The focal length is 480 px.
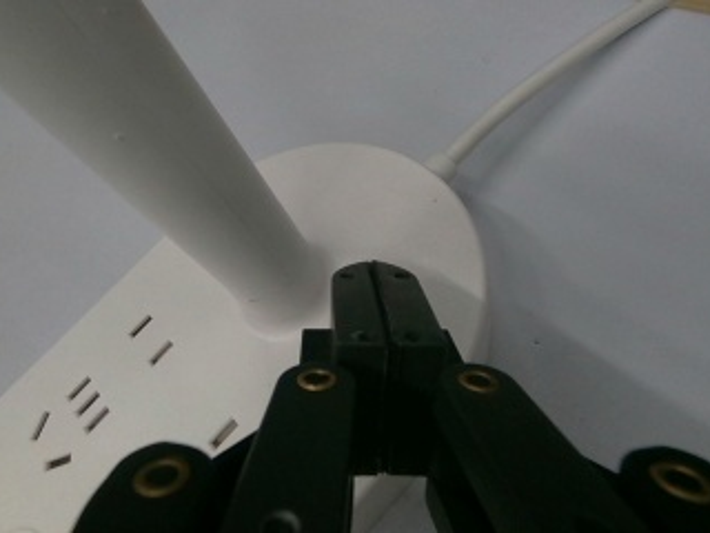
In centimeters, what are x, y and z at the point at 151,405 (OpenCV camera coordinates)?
(-5.3, 3.6, 12.2)

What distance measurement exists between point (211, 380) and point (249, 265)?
0.038 m

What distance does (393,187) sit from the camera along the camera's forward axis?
0.134 m

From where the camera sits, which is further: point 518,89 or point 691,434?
point 518,89

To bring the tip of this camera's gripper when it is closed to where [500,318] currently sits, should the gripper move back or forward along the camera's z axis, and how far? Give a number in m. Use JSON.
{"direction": "forward", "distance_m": 0.028}

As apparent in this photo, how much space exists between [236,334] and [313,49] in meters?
0.153

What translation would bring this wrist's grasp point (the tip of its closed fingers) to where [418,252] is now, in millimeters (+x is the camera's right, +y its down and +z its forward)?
(15, -12, 10)

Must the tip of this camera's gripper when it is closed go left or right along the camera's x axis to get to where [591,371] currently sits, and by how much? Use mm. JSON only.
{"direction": "right", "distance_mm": 59}

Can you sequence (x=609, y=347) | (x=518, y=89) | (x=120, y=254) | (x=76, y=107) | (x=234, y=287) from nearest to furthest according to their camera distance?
(x=76, y=107)
(x=234, y=287)
(x=609, y=347)
(x=518, y=89)
(x=120, y=254)

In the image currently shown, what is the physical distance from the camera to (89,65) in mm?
58

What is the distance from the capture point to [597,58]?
0.172 meters

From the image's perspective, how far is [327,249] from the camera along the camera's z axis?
129 millimetres

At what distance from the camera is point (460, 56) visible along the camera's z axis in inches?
7.56

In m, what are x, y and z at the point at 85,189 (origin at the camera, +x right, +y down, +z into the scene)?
(-0.130, -0.037, 0.223)

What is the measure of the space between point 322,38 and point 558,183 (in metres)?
0.131

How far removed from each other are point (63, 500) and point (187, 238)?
8.2 centimetres

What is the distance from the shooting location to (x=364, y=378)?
0.250 feet

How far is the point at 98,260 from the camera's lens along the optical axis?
7.76 inches

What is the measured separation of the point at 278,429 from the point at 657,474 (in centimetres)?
4.5

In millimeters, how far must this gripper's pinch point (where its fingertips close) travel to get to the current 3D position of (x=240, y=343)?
34

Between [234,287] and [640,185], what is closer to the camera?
[234,287]

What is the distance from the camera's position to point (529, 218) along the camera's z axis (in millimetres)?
152

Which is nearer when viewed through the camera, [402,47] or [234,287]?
[234,287]

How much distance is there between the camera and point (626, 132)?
0.513 ft

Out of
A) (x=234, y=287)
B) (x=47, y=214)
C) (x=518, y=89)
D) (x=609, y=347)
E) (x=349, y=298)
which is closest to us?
(x=349, y=298)

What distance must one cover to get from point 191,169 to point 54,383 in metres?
0.099

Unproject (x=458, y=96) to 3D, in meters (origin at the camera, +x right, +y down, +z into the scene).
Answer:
(0.038, -0.063, 0.183)
